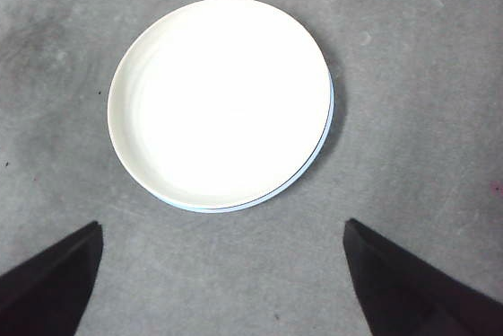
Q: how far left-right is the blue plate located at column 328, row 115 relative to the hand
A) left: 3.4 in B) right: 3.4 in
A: B
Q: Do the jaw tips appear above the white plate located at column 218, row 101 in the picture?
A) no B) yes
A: A
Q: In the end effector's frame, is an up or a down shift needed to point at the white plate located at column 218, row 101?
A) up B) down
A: B
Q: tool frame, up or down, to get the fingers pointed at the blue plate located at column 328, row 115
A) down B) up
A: A
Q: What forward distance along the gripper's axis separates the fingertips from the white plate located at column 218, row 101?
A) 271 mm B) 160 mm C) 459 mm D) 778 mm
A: A
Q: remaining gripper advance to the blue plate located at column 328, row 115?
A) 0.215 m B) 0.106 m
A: A
